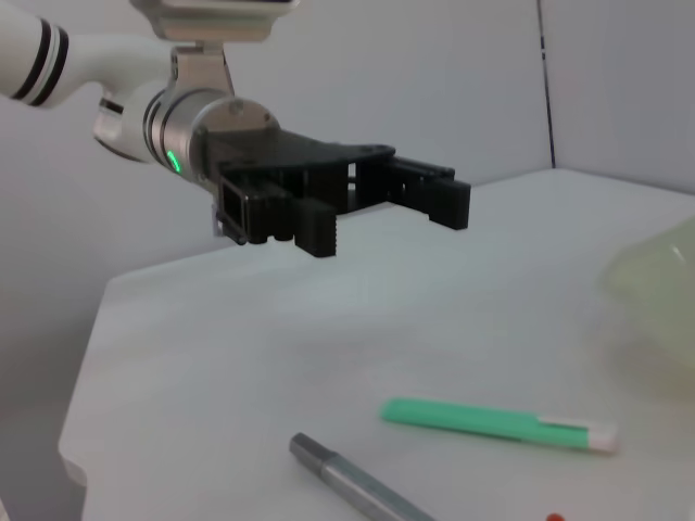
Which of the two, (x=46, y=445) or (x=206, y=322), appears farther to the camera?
(x=46, y=445)

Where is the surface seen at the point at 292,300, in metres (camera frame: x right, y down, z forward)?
(-0.056, 0.034, 0.591)

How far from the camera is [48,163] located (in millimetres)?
750

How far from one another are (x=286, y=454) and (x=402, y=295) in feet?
0.726

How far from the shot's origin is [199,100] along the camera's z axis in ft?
1.289

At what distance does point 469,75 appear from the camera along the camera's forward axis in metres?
0.839

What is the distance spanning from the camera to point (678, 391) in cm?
34.9

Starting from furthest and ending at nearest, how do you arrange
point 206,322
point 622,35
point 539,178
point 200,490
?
point 539,178, point 622,35, point 206,322, point 200,490

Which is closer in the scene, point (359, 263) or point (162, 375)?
point (162, 375)

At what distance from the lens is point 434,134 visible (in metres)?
0.851

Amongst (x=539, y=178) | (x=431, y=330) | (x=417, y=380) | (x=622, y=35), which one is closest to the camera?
(x=417, y=380)

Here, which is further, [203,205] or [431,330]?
[203,205]

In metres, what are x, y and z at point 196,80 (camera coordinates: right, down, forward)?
(-0.099, -0.113, 0.411)

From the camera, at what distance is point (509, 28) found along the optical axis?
833 millimetres

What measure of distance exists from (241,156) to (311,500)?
167 millimetres

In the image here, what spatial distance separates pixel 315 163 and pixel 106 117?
272 millimetres

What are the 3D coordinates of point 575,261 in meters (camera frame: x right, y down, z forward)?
(0.185, -0.001, 0.557)

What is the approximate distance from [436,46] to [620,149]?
254 mm

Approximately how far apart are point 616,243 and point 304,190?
1.235ft

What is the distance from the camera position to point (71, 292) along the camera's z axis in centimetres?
79.3

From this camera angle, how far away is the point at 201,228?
2.679ft

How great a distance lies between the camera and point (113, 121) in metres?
0.495

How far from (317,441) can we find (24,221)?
55.1 cm
